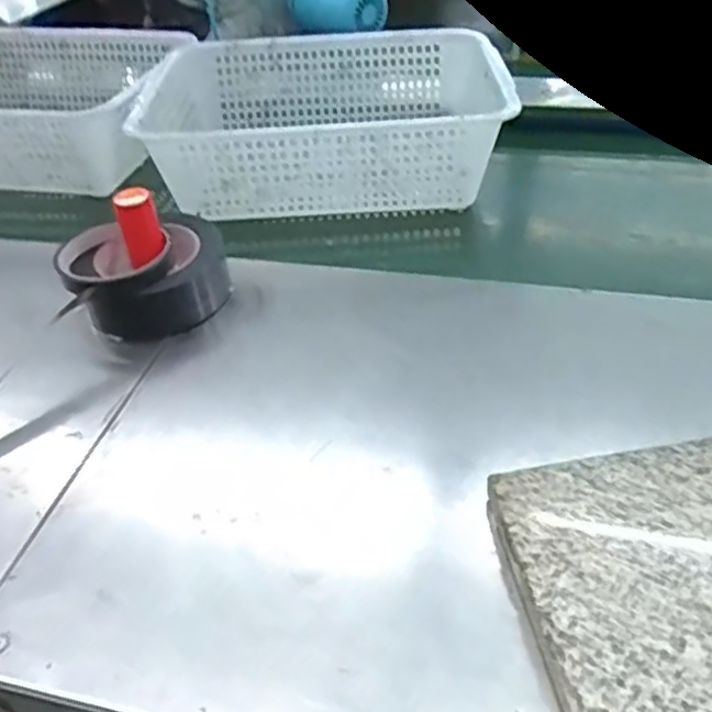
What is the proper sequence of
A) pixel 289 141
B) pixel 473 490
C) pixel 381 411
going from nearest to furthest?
pixel 473 490 → pixel 381 411 → pixel 289 141

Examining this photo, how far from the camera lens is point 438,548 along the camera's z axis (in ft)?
1.426

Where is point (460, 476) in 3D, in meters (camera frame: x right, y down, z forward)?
(0.068, 0.078, 0.481)

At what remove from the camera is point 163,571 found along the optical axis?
1.446 feet

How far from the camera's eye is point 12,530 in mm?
469

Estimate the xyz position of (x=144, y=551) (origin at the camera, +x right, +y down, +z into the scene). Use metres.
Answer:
(-0.129, 0.119, 0.451)

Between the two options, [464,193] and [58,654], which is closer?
[58,654]

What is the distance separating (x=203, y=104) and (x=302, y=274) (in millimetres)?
413

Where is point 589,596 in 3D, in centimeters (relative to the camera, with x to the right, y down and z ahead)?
(12.1, 12.4, 38.4)

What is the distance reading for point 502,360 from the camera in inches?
21.71

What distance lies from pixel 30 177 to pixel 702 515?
2.757ft

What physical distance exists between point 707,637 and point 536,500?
0.360ft

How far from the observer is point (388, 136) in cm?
72.9

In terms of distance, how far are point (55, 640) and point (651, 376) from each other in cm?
41.9

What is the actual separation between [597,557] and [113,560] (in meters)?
0.281

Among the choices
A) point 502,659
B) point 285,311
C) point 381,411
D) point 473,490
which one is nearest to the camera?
point 502,659

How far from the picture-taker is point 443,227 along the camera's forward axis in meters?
0.806

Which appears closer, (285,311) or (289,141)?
(285,311)

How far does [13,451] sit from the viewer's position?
0.530 meters

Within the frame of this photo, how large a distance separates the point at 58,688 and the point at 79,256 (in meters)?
0.354

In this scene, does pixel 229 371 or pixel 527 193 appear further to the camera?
pixel 527 193

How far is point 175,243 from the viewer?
656 millimetres

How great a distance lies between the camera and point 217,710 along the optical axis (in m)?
0.377
